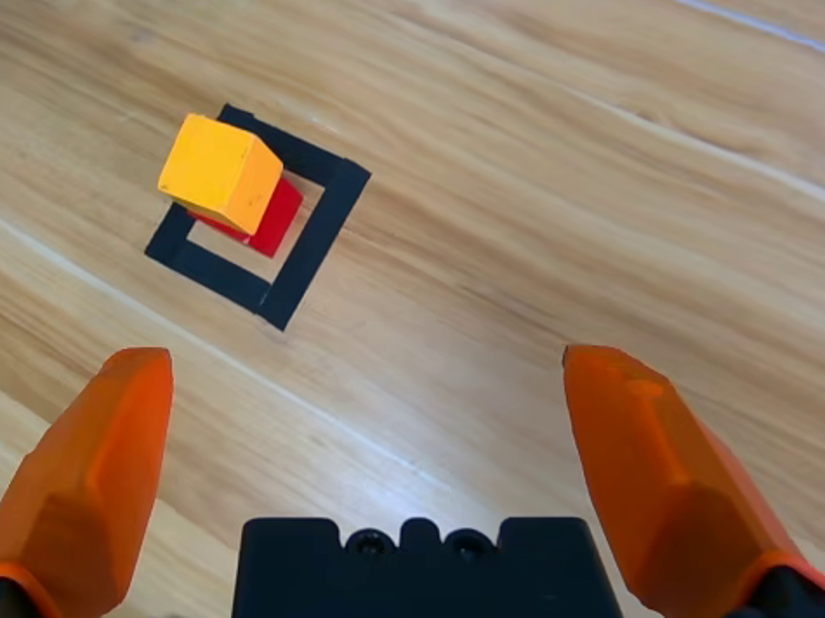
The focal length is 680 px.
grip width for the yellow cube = 5.1 cm
